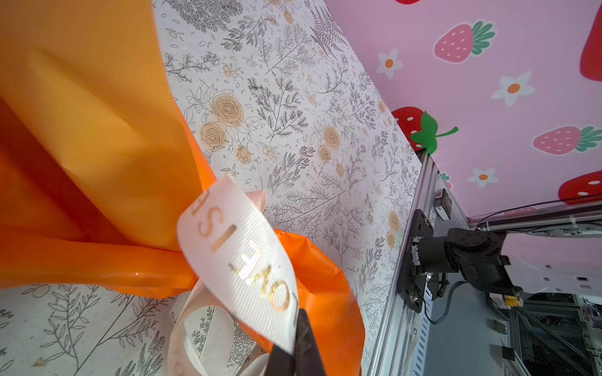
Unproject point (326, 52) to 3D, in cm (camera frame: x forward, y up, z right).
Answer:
(43.9, 24.8, 4.9)

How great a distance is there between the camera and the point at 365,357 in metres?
0.304

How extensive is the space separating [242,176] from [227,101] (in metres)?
0.090

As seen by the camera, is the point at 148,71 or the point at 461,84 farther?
the point at 461,84

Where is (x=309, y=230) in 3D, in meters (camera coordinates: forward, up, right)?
(0.299, -0.056, 0.011)

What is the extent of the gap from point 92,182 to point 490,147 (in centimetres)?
73.0

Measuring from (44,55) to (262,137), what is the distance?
23.2 cm

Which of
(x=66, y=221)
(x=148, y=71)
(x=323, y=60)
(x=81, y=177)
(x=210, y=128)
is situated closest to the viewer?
(x=148, y=71)

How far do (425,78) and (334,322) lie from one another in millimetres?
553

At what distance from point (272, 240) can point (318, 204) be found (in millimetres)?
252

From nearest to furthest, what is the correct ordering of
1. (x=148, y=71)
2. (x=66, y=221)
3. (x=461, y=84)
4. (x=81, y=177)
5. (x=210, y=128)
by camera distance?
(x=148, y=71) < (x=81, y=177) < (x=66, y=221) < (x=210, y=128) < (x=461, y=84)

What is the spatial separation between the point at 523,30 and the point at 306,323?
0.612 meters

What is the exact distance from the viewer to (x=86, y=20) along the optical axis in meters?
0.055

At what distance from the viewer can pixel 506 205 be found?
619 mm

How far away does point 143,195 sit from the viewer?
4.22 inches

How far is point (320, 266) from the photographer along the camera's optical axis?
0.780ft

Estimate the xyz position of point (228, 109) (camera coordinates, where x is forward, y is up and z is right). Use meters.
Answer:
(0.268, 0.090, -0.090)

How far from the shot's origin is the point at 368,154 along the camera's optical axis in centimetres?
44.2

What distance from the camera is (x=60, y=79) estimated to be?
0.066 m

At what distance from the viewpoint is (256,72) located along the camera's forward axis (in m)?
0.312

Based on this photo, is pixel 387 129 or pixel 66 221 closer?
pixel 66 221

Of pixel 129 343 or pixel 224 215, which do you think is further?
pixel 129 343

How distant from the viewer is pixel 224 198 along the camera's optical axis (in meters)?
0.067
